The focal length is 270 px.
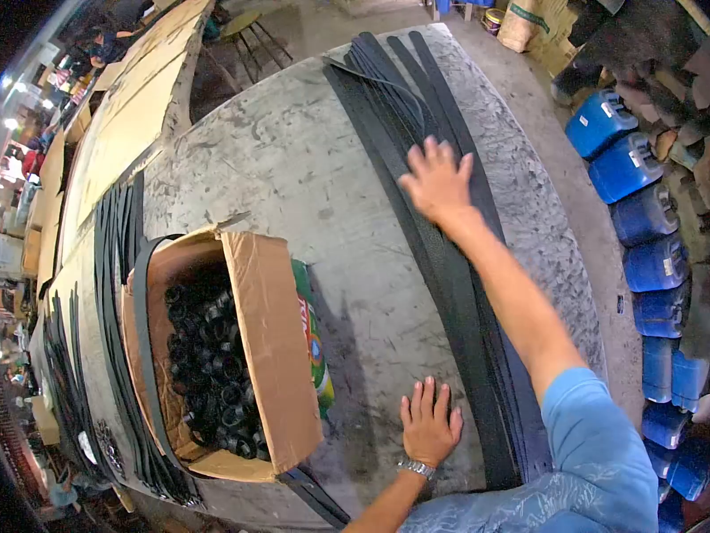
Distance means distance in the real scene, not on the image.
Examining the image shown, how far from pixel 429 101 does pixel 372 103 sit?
0.125 meters

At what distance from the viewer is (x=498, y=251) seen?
355mm

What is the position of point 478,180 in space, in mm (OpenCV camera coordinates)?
(232, -167, 463)

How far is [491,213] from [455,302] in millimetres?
183

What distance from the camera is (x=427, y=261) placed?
1.515ft

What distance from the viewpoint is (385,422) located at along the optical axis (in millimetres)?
450

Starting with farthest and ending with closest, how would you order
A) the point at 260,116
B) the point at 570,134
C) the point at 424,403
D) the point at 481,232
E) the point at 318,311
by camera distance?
the point at 570,134
the point at 260,116
the point at 318,311
the point at 424,403
the point at 481,232

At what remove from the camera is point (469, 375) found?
16.52 inches

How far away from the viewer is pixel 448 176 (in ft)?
1.404

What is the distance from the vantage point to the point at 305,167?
551 mm

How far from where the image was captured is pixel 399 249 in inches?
18.93

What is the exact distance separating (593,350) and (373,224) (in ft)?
1.709

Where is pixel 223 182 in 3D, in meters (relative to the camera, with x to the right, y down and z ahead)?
(-0.328, -0.209, 0.598)

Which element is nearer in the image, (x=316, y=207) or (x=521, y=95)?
(x=316, y=207)

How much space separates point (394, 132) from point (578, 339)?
0.555m

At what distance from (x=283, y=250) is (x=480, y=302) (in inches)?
12.55

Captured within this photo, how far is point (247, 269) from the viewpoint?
280mm

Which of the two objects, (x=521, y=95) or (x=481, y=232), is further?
(x=521, y=95)

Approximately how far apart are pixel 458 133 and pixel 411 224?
22.0 centimetres

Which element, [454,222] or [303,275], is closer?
[454,222]

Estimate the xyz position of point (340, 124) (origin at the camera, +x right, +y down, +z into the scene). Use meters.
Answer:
(-0.037, -0.315, 0.547)

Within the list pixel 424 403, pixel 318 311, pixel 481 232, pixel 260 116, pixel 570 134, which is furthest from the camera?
pixel 570 134

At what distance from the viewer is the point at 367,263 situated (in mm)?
489
